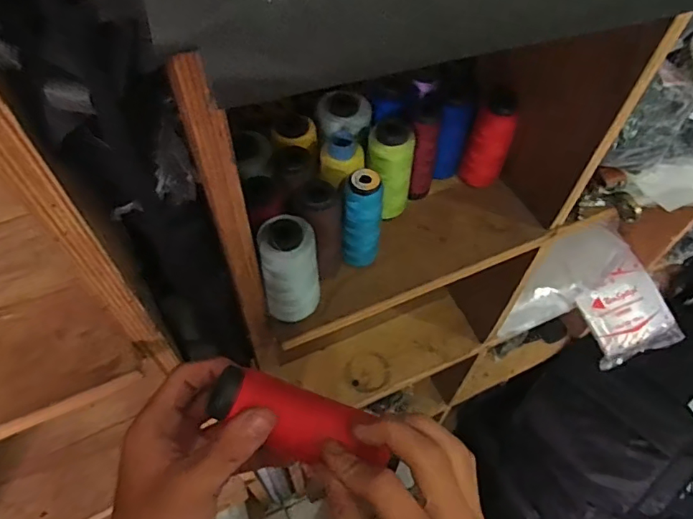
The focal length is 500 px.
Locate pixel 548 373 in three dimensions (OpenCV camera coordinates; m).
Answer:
(0.421, 0.238, 1.037)

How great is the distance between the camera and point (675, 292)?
118.6 centimetres

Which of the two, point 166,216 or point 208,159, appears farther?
point 166,216

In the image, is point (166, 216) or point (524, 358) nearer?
point (166, 216)

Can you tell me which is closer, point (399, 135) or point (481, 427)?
point (399, 135)

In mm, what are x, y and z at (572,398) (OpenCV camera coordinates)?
(448, 276, 988)

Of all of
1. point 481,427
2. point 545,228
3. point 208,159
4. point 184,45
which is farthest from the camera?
point 481,427

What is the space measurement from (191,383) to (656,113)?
518 mm

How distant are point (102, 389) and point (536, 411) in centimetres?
88.0

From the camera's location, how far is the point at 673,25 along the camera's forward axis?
14.19 inches

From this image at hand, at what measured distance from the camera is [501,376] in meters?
1.076

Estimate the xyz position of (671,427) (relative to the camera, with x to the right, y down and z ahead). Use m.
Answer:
(0.590, 0.306, 0.905)

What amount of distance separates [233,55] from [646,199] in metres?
0.573

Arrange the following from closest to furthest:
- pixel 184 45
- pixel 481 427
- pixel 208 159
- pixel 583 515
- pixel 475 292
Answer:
pixel 184 45 < pixel 208 159 < pixel 475 292 < pixel 583 515 < pixel 481 427

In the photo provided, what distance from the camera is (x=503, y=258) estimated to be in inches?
21.86

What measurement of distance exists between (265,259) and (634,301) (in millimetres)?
712

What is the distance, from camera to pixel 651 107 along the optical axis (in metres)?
0.515

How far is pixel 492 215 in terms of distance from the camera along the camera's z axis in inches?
22.12

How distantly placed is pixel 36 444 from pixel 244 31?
717 millimetres

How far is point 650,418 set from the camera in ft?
2.997

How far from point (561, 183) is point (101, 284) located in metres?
0.434

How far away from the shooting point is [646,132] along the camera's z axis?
50.6cm

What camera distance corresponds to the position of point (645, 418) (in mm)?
913
